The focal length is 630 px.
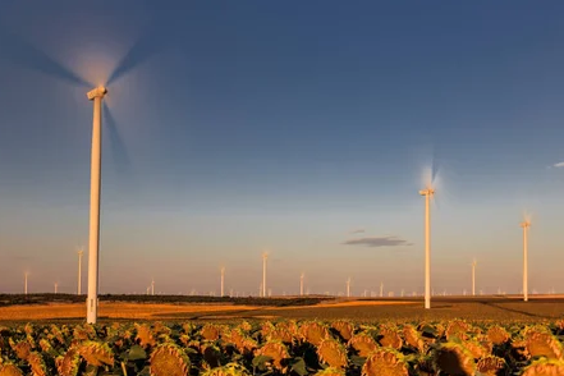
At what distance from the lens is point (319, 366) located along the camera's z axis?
4.51 meters

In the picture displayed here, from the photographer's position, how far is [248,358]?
470 cm

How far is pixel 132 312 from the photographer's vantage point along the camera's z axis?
62.3 metres

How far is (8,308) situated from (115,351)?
7282 centimetres

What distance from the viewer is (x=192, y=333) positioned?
6.91m

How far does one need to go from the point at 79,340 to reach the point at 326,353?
2.52m

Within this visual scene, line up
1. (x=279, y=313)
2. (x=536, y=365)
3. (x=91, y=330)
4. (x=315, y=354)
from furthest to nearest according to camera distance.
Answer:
(x=279, y=313) > (x=91, y=330) > (x=315, y=354) > (x=536, y=365)

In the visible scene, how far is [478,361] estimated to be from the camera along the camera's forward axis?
3706mm

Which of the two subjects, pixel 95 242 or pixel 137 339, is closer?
pixel 137 339

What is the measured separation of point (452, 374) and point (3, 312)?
63158mm

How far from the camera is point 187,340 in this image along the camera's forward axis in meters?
5.23

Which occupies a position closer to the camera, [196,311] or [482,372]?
[482,372]

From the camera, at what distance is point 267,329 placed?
5.93m

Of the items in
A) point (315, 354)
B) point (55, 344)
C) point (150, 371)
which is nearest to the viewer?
point (150, 371)

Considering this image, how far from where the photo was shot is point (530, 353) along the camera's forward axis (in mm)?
4573

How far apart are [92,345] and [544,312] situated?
2615 inches

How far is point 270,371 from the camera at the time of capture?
4039mm

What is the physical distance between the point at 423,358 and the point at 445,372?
0.34 m

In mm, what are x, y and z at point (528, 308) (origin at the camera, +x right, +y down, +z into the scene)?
(27712, 13590, 72433)

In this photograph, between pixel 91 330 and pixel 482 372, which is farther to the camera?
pixel 91 330

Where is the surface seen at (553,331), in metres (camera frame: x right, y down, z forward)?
(2.93, 1.56, 6.99)

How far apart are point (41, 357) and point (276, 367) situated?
174cm

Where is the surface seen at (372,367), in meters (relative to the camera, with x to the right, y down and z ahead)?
(0.45, 0.90, 3.21)
